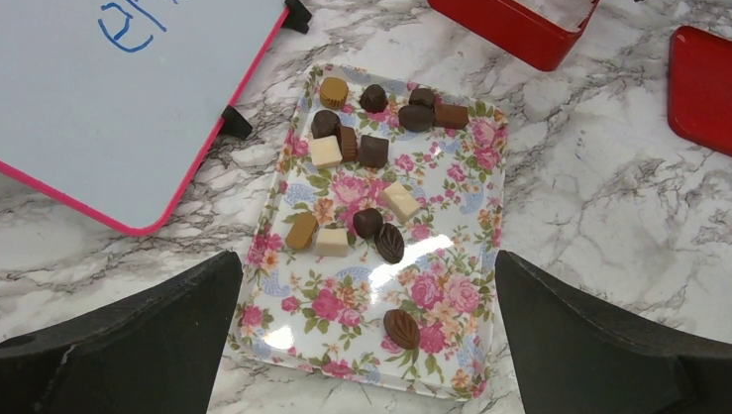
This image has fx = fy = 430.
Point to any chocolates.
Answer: (x=367, y=223)
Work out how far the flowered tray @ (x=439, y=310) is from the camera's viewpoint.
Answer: Around 37.2 centimetres.
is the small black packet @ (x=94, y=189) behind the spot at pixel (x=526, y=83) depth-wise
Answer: There isn't a small black packet in this view.
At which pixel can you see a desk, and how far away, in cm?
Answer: (x=608, y=221), 43.2 centimetres
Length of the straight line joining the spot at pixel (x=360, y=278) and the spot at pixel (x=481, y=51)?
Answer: Around 31.2 centimetres.
